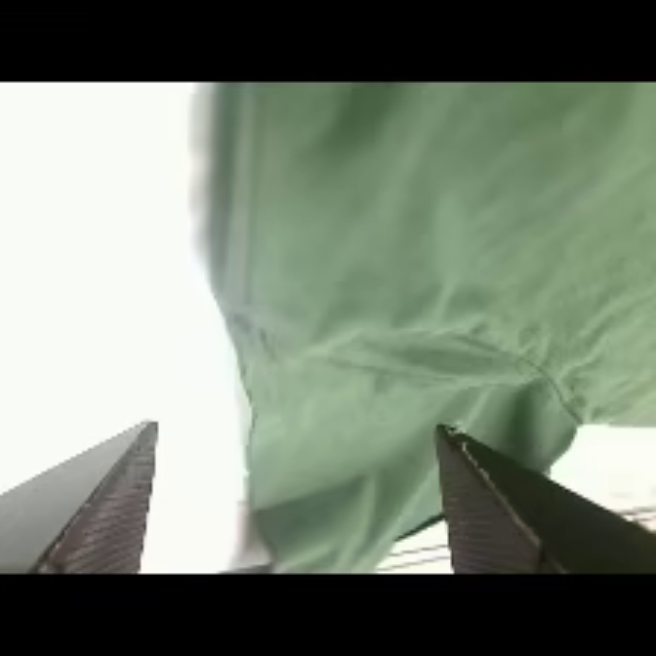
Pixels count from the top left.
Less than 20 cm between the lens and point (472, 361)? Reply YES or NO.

NO

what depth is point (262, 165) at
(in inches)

7.4 in

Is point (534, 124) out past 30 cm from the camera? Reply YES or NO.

NO

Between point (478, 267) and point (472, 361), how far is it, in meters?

0.057 m

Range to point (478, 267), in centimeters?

26.9 cm

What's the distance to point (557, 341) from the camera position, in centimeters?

34.3 cm

